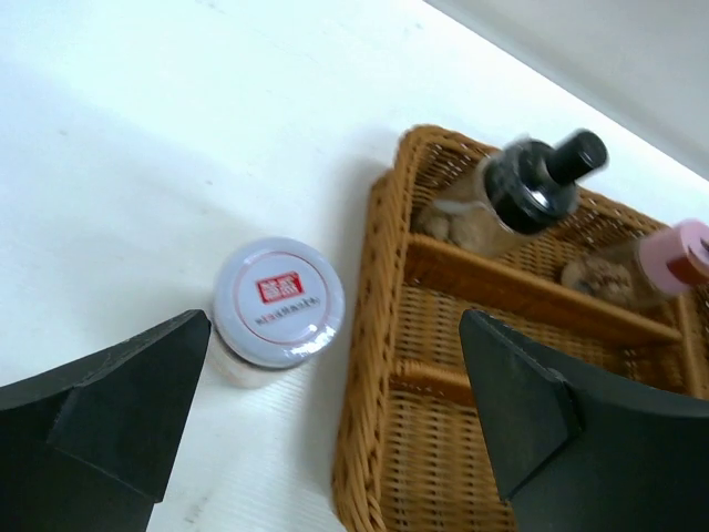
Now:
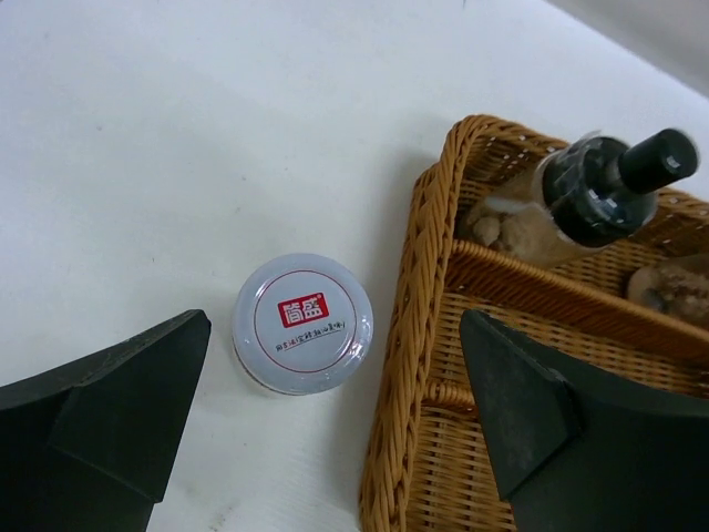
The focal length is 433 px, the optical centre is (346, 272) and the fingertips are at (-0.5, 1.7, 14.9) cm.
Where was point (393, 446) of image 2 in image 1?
[365, 420]
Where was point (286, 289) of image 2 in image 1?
[263, 270]
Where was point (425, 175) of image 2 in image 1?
[380, 180]
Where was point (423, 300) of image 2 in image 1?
[385, 287]
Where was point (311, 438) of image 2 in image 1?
[283, 426]
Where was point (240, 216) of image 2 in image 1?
[206, 218]
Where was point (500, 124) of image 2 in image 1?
[443, 133]
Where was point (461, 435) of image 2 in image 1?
[423, 416]
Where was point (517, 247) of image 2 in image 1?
[465, 243]
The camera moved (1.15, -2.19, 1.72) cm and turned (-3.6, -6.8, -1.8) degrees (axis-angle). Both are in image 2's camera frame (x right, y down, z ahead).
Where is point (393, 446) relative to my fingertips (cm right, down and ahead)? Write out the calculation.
Match in image 1: (365, 420)
Lens distortion: small
Corrected for the turn = (365, 420) rotated by (3.6, 6.8, 1.8) degrees = (412, 393)
Parallax in y = 393 − 446 = -53 px
Pixels from centre = 393 − 272 = 121 px
Depth = (focal length × move down − pixels from centre × move ahead) ÷ parallax = (433 × (-2.19) − 121 × 1.72) ÷ (-53) = (-948.27 − 208.12) ÷ (-53) = -1156.39 ÷ (-53) = 21.8 cm
Right of the camera = (x − centre x) × depth ÷ focal length = (393 − 346) × 21.8 ÷ 433 = 2.4 cm
Down from the camera = (y − centre y) × depth ÷ focal length = (446 − 272) × 21.8 ÷ 433 = 8.8 cm
Offset = (right, down, depth) − fingertips = (2.4, 8.8, 21.8) − (-0.5, 1.7, 14.9) = (2.9, 7.1, 6.9) cm
If I closed now, would that point be between the fingertips? no
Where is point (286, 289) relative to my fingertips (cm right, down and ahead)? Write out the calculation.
Match in image 1: (263, 270)
Lens distortion: small
Corrected for the turn = (263, 270) rotated by (3.6, 6.8, 1.8) degrees = (316, 241)
Parallax in y = 241 − 289 = -48 px
Pixels from centre = 241 − 272 = -31 px
Depth = (focal length × move down − pixels from centre × move ahead) ÷ parallax = (433 × (-2.19) − (-31) × 1.72) ÷ (-48) = (-948.27 − (-53.32)) ÷ (-48) = -894.95 ÷ (-48) = 18.6 cm
Right of the camera = (x − centre x) × depth ÷ focal length = (286 − 346) × 18.6 ÷ 433 = -2.6 cm
Down from the camera = (y − centre y) × depth ÷ focal length = (289 − 272) × 18.6 ÷ 433 = 0.7 cm
Offset = (right, down, depth) − fingertips = (-2.6, 0.7, 18.6) − (-0.5, 1.7, 14.9) = (-2.1, -1.0, 3.7) cm
If I closed now, would that point be between the fingertips? no
